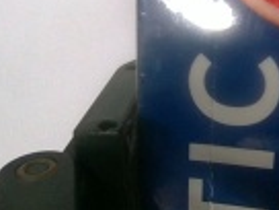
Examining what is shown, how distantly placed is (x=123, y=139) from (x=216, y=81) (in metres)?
0.018

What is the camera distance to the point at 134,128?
8.1 cm

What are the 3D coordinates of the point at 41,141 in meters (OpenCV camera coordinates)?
(-0.038, 0.014, 0.196)

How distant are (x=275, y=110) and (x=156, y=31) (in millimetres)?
24

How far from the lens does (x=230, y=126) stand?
75 millimetres

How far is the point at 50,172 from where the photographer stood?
0.244ft

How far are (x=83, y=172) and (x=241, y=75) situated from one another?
0.101 ft

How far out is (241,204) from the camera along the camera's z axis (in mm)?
79

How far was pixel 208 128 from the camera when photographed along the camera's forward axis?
0.250 feet

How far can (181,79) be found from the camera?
75mm

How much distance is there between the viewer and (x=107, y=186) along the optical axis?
0.259ft

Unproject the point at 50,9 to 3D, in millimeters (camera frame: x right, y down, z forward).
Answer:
(-34, -37, 181)

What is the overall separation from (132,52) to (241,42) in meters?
0.107

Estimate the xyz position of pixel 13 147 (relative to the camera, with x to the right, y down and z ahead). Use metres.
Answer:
(-0.051, 0.017, 0.201)

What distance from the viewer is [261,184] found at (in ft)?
0.251

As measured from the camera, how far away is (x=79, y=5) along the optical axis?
0.581ft

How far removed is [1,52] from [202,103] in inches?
5.35
